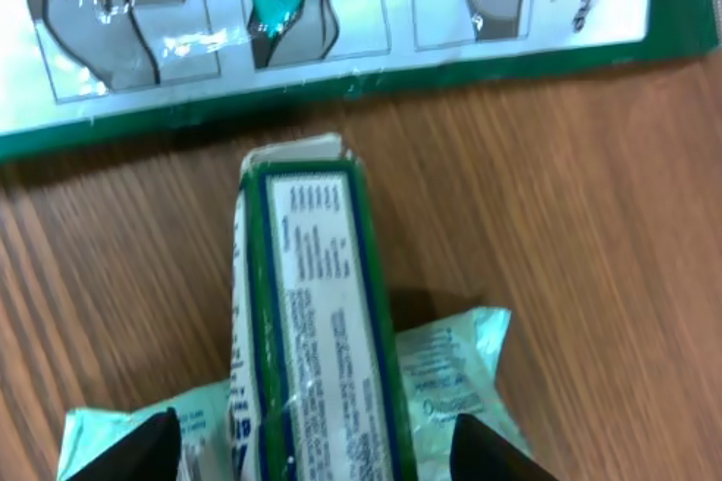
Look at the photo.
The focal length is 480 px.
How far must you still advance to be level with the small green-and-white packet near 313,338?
About 0.6 centimeters.
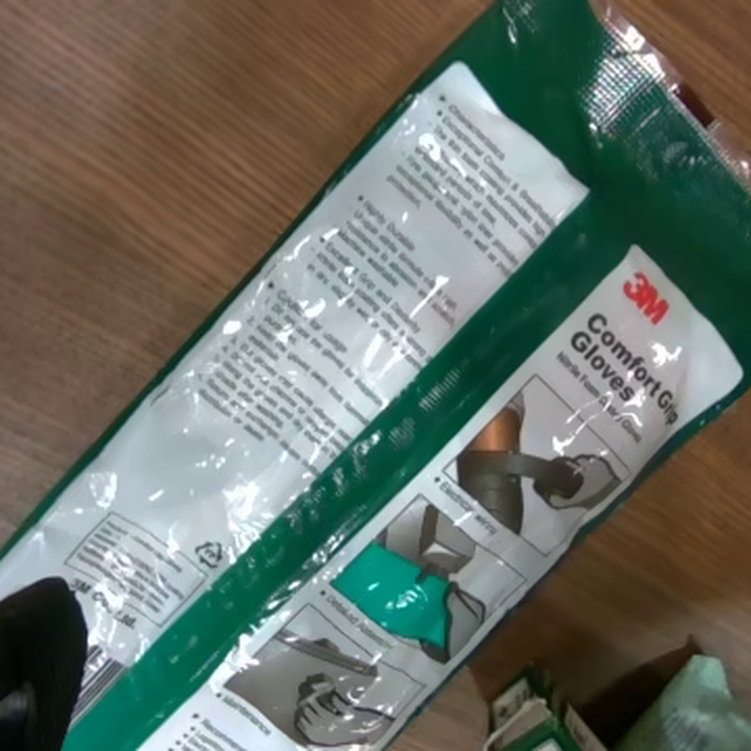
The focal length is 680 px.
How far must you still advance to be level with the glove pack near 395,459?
About 9.3 centimeters.
